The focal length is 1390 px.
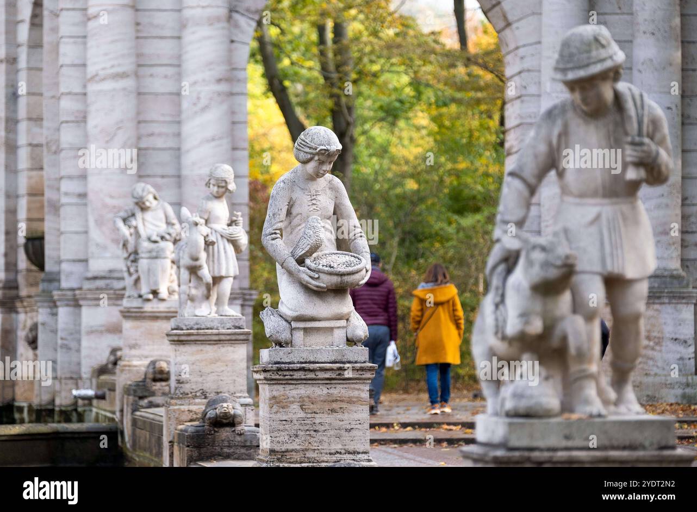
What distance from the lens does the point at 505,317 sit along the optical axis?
637 centimetres

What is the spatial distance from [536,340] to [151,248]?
11675 millimetres

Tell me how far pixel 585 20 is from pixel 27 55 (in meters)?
12.1

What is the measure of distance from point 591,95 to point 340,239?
3.65m

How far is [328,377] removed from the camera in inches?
372

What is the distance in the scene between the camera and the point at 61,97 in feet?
75.3

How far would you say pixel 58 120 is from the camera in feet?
80.6

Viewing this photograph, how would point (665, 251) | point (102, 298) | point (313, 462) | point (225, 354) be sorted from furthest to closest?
point (102, 298) → point (665, 251) → point (225, 354) → point (313, 462)

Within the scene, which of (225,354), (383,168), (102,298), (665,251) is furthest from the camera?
(383,168)

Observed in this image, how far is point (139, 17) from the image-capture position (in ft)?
71.3

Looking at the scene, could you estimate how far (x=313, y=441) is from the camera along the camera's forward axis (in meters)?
9.48

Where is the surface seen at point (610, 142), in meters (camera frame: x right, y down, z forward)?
(1.25, -0.54, 6.62)

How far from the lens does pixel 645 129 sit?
6.59 metres

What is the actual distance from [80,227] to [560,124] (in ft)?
55.8

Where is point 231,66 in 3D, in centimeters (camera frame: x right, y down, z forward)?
(-182, -296, 2164)

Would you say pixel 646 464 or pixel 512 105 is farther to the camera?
pixel 512 105

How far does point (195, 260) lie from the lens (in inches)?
534

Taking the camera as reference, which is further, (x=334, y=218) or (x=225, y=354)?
(x=225, y=354)

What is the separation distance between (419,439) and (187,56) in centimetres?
914

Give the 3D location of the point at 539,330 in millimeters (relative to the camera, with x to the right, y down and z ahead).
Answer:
(864, 338, 6285)

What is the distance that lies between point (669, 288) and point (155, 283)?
650 cm

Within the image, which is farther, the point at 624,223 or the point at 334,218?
the point at 334,218

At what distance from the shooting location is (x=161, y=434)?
13540 millimetres
